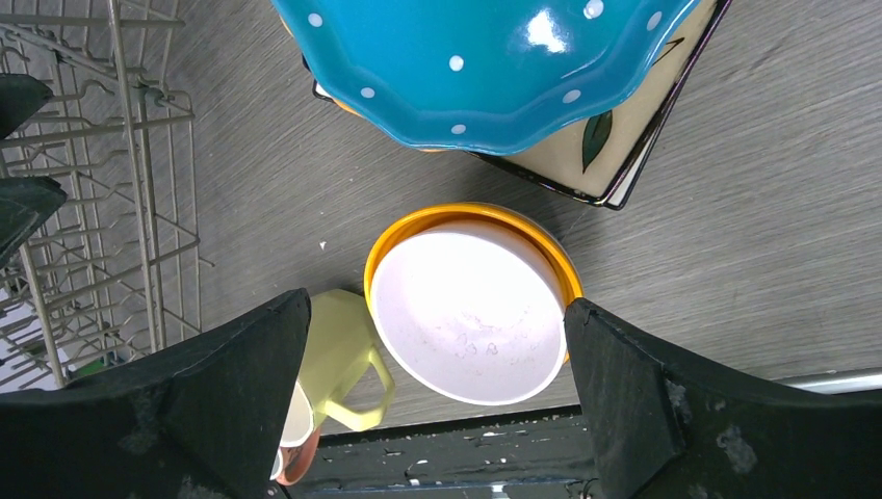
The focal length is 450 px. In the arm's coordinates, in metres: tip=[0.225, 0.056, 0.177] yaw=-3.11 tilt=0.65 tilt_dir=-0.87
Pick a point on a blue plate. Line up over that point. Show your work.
Blue plate: at (469, 75)
Where the gripper would land: (509, 228)
Gap right in the image ~ -0.027 m
Gap up in the image ~ 0.069 m
Image right, in the arm's axes = (cos(yaw), sin(yaw)) = (cos(-3.11), sin(-3.11)) = (-1.000, -0.032)
Image up, in the arm's axes = (-sin(yaw), cos(yaw)) = (0.032, -1.000)
Move = gap right * image right + gap up * image up = -0.027 * (-1.000, -0.032) + 0.069 * (0.032, -1.000) = (0.029, -0.068) m
Target = tip + move = (0.225, 0.056) + (0.029, -0.068) = (0.254, -0.012) m
Distance to move = sqrt(0.029**2 + (-0.068)**2) = 0.074 m
Lined up before moving (within 0.02 m)? 0.074 >= 0.02, so no
